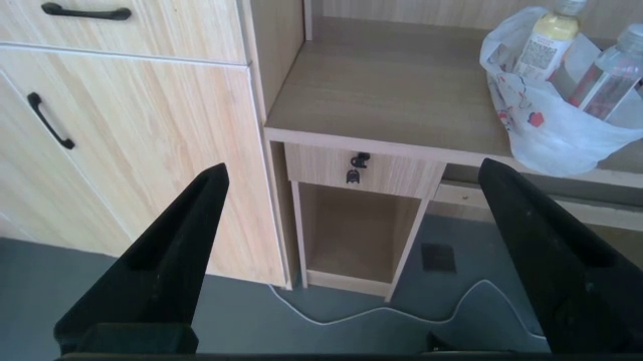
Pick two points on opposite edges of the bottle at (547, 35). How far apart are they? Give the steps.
Actual span ≈ 5.7 cm
Edge pixels: (533, 28), (569, 46)
Apparent span = √((569 - 533)² + (46 - 28)²) = 40 px
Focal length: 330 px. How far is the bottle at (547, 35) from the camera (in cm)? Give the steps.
Distance = focal length · actual span / apparent span = 330 · 5.7 / 40 = 47.0 cm
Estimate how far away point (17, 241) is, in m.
1.043
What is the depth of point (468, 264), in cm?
101.7
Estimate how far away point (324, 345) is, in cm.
88.4
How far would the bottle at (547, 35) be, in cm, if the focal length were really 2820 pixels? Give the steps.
Distance = focal length · actual span / apparent span = 2820 · 5.7 / 40 = 401.9 cm
